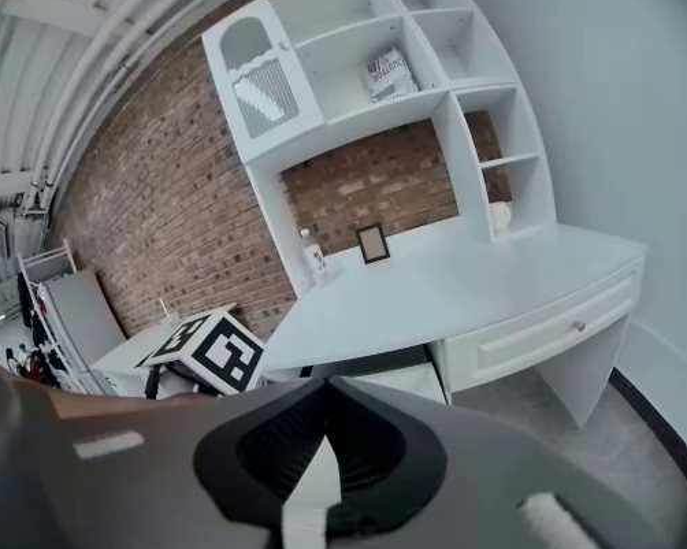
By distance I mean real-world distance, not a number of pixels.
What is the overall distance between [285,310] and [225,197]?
0.678 m

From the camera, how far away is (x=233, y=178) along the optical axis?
2.905ft

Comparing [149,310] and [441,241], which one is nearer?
[441,241]

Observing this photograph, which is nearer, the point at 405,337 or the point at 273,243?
the point at 405,337

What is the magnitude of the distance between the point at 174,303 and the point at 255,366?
1.493m

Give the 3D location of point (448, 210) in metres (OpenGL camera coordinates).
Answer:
(0.466, 0.283, -0.849)

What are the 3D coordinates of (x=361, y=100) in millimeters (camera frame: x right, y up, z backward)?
(84, 681, -670)

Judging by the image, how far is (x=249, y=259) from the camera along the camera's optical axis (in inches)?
40.03

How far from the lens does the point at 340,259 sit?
0.892 meters

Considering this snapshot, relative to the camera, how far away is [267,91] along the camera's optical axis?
0.492 metres

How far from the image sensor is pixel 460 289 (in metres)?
0.431

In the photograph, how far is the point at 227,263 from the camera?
3.392 feet

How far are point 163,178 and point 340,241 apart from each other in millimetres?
1122

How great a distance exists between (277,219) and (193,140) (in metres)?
0.772

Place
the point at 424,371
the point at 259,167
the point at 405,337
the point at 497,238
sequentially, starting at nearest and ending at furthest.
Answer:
the point at 405,337 → the point at 424,371 → the point at 497,238 → the point at 259,167

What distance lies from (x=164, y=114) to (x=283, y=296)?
4.330 feet

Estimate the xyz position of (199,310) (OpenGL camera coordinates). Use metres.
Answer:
(-0.942, -0.236, -1.156)

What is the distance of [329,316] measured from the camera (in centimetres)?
51.6

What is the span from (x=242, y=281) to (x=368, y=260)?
0.700 m

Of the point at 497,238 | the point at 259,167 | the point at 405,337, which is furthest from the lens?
the point at 259,167

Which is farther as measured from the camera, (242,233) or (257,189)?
(242,233)

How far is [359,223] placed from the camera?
35.70 inches

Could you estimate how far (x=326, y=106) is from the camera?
684 millimetres
